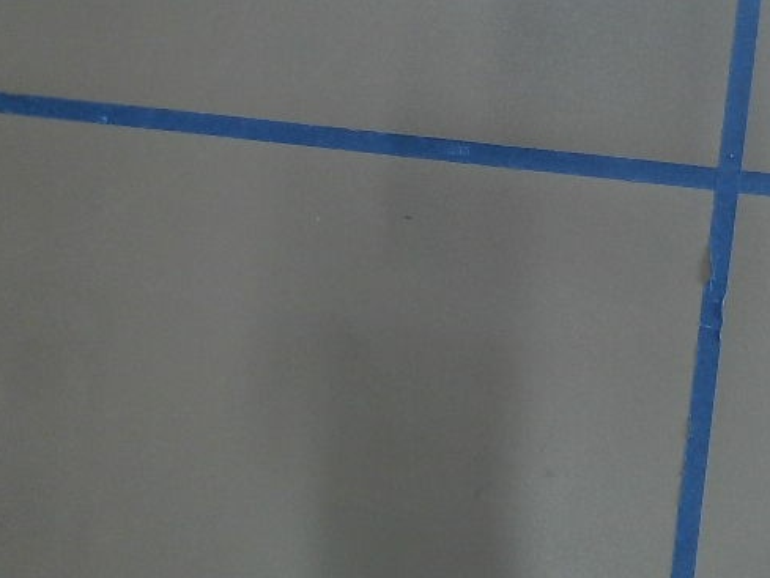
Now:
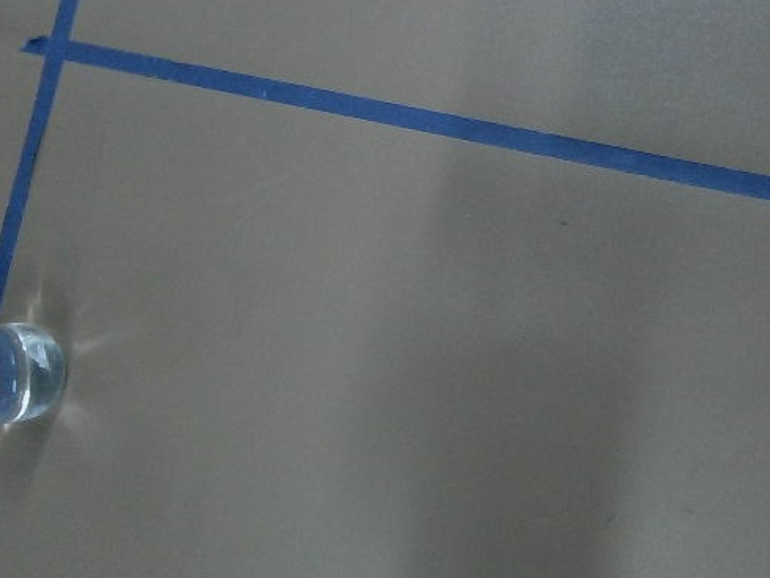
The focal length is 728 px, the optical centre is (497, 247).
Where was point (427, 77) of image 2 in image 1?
[263, 88]
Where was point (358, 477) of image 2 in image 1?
[235, 483]
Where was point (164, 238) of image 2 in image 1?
[17, 270]
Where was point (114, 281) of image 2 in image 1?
out of view
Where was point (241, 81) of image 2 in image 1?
[78, 106]
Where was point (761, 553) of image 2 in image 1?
[618, 505]
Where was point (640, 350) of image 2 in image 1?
[491, 330]
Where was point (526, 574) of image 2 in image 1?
[406, 553]
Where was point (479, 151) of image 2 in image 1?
[321, 155]
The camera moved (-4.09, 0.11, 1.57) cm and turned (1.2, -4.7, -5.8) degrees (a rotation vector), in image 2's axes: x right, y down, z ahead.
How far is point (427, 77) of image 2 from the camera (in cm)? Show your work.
Same point in image 1: (263, 88)
Lens distortion: small
With the camera's turn undone = (263, 88) rotated by (-1.2, 4.7, 5.8) degrees = (344, 88)
Disparity in x = 344 − 427 = -83 px
Pixels from centre = 344 − 497 = -153 px
Depth = (focal length × move right − pixels from centre × move ahead) / disparity = (728 × (-4.09) − (-153) × 1.57) / (-83) = (-2977.52 − (-240.21)) / (-83) = -2737.31 / (-83) = 33.0 cm
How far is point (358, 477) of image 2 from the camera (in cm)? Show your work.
Same point in image 1: (235, 483)
Lens distortion: small
With the camera's turn undone = (235, 483) rotated by (-1.2, 4.7, 5.8) degrees = (277, 469)
Disparity in x = 277 − 358 = -81 px
Pixels from centre = 277 − 497 = -220 px
Depth = (focal length × move right − pixels from centre × move ahead) / disparity = (728 × (-4.09) − (-220) × 1.57) / (-81) = (-2977.52 − (-345.4)) / (-81) = -2632.12 / (-81) = 32.5 cm
